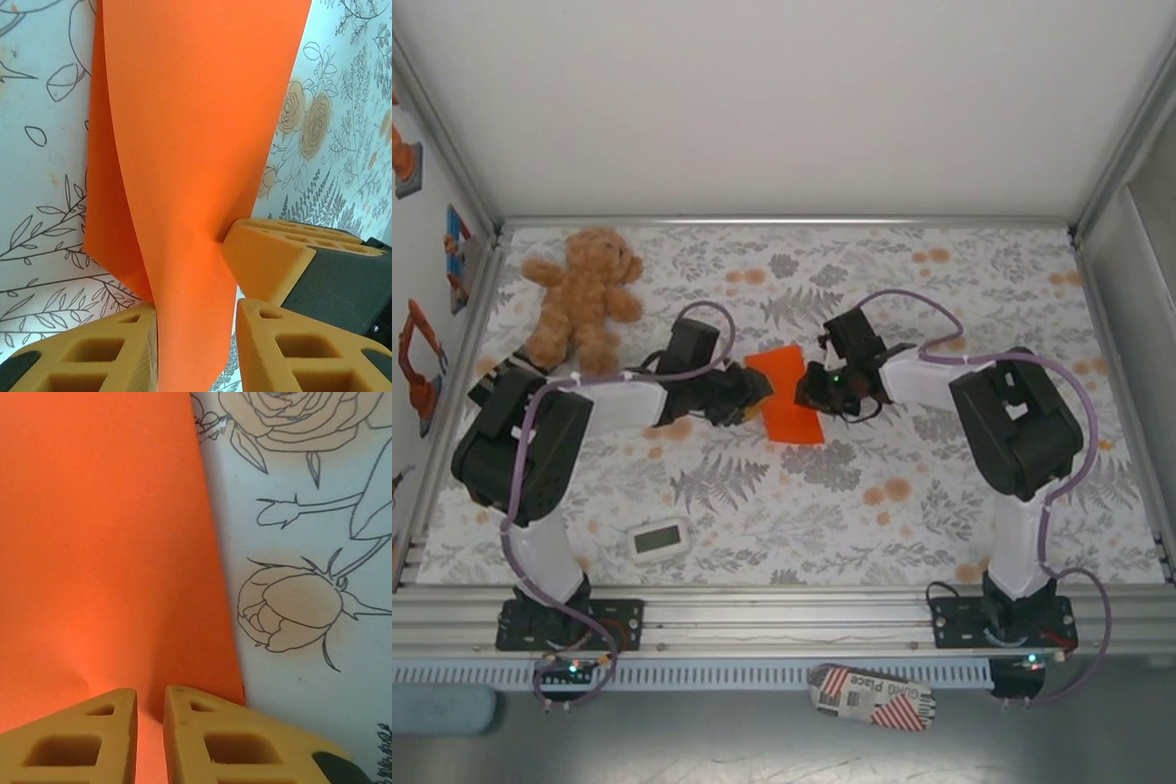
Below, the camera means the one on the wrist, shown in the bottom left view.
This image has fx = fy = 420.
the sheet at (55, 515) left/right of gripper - Left.
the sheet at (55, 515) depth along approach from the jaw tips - 3 cm.
